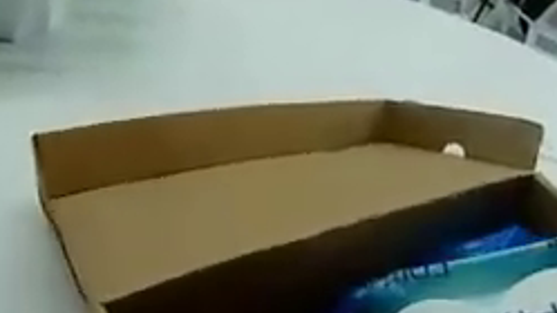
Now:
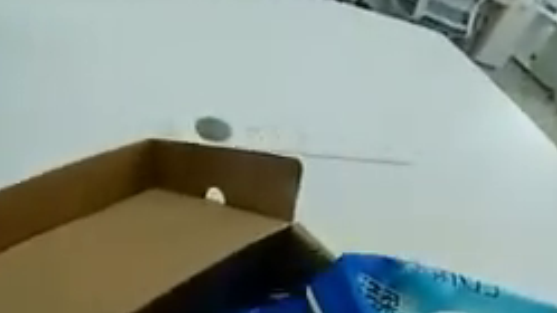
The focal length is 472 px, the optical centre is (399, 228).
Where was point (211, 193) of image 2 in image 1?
[450, 147]
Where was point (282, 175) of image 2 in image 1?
[526, 134]
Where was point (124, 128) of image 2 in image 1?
[336, 97]
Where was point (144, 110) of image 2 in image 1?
[349, 86]
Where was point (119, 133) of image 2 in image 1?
[333, 99]
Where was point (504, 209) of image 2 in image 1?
out of view
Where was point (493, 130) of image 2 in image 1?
out of view
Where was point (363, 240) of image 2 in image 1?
hidden
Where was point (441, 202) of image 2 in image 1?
out of view
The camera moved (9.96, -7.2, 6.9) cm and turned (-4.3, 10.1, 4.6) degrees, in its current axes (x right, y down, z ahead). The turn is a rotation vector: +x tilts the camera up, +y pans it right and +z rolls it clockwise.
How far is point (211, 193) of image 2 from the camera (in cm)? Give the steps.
In image 1: (450, 147)
Lens distortion: too large to triangulate
Depth by eye ~ 31.7 cm
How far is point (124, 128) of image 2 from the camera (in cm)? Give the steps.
In image 1: (336, 97)
Lens distortion: too large to triangulate
Depth by eye ~ 39.1 cm
